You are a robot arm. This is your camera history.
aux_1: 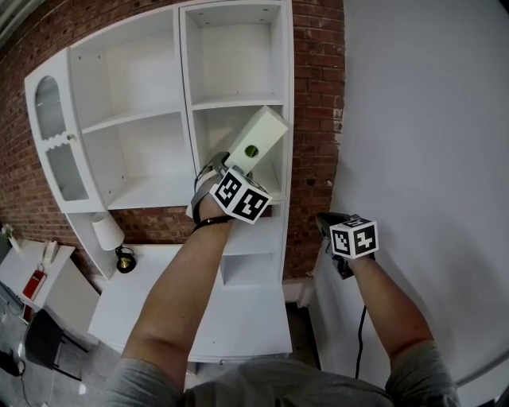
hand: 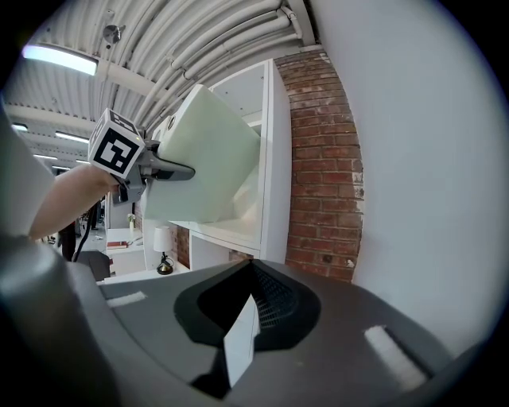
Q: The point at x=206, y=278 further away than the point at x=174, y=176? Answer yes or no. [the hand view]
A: No.
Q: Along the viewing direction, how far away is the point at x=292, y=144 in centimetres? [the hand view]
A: It's 53.4 centimeters away.
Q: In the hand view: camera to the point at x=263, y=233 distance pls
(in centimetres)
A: Roughly 26.6 centimeters.
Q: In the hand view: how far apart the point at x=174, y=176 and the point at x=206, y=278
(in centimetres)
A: ~20.6 centimeters
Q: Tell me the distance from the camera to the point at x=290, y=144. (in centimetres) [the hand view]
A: Approximately 45.9 centimeters.
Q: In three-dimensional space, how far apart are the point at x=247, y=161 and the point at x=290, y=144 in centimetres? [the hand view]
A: My estimate is 25.4 centimeters.
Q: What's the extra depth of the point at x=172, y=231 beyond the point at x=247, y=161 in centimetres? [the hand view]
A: That's about 70.5 centimeters.
